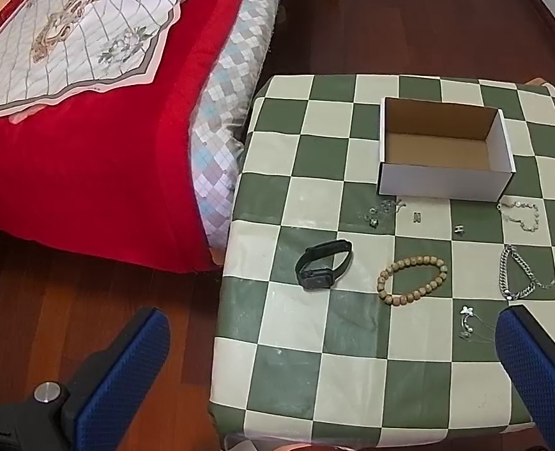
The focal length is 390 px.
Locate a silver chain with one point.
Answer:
(518, 274)

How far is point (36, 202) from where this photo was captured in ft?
2.324

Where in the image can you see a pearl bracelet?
[522, 213]

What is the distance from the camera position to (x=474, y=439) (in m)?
0.695

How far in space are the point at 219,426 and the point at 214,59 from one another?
1.966ft

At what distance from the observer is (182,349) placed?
90.8 centimetres

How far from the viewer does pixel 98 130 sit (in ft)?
1.949

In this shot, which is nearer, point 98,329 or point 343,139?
point 343,139

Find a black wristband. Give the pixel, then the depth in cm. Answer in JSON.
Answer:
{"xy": [324, 264], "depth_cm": 48.5}

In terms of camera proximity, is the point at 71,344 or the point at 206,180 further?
the point at 71,344

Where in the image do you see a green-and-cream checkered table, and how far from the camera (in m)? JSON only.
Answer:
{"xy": [394, 373], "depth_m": 0.408}

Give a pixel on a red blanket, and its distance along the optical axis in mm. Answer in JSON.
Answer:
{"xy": [106, 158], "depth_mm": 594}

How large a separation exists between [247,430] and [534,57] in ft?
5.384

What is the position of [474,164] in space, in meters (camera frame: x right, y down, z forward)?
(0.290, -0.088, 0.522)

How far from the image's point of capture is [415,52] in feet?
4.299

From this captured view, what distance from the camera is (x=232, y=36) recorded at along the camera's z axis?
731 mm

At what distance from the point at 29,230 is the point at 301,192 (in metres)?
0.694

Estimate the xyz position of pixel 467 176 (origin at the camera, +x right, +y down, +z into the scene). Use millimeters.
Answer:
(240, -60, 453)

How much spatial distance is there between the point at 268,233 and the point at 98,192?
336mm

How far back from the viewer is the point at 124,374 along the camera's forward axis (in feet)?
0.295

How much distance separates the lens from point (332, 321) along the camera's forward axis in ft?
1.475

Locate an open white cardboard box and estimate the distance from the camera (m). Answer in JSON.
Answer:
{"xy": [445, 151], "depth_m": 0.542}
